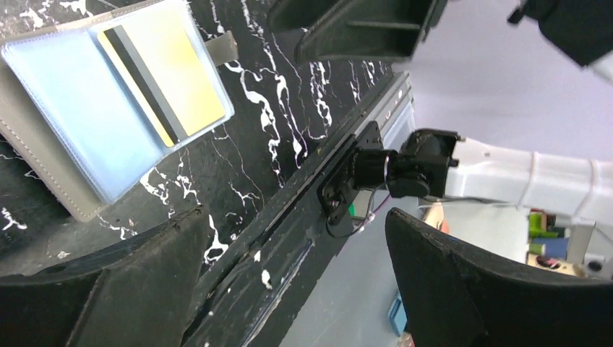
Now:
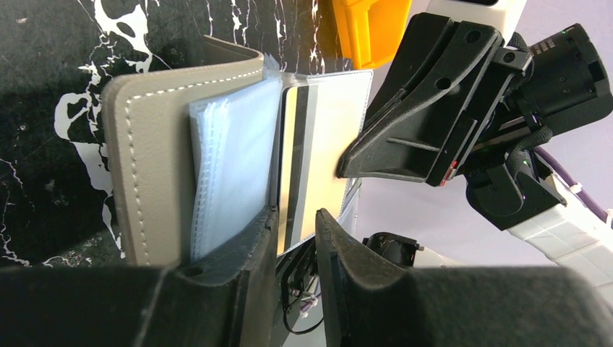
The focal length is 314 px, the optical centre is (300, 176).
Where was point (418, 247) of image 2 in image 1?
[459, 139]
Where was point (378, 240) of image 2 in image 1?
[415, 137]
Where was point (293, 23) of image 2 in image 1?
out of view
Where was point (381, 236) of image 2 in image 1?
[417, 133]
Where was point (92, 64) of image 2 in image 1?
[29, 10]
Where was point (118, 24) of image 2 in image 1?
out of view
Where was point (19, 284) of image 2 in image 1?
on the gripper
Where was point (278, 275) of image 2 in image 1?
[311, 188]
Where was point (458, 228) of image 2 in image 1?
[537, 116]
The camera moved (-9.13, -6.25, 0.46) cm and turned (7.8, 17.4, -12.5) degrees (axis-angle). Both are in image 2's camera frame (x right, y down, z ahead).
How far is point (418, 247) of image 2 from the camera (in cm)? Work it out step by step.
Same point in image 1: (459, 139)
Lens distortion: small
With the camera's turn undone = (459, 139) rotated by (-7.8, -17.4, 12.5) degrees = (352, 205)
Parallax in x = 352 - 418 = -66 px
Pixels from centre = 352 - 300 = 52 px
Depth = (focal length · move right - pixels from centre · move ahead) / parallax = (314 · (-9.13) - 52 · 0.46) / (-66) = (-2866.82 - 23.92) / (-66) = -2890.74 / (-66) = 43.8 cm
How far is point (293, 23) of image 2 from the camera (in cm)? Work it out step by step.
Same point in image 1: out of view, so can't triangulate
Depth by eye ≈ 30.5 cm
